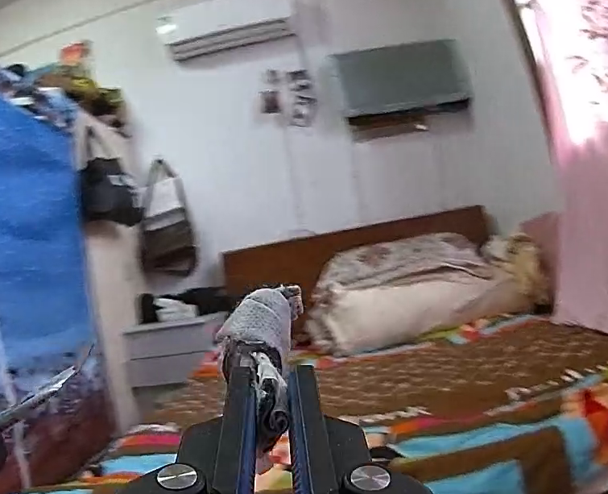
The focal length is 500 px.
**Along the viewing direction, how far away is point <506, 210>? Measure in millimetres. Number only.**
2379

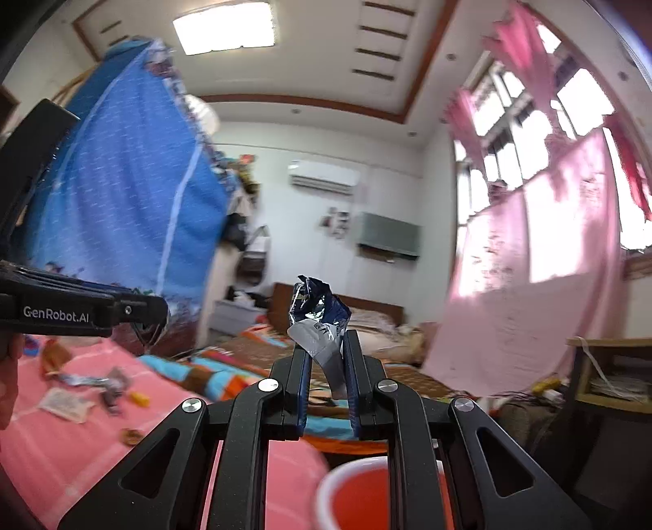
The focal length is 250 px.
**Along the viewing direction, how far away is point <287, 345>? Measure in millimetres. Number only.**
1932

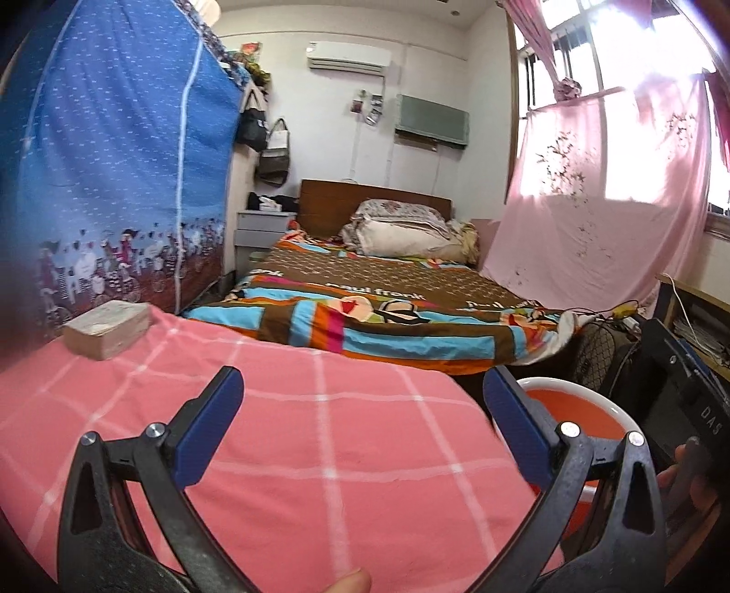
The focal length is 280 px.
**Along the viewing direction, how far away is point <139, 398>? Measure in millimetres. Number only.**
192

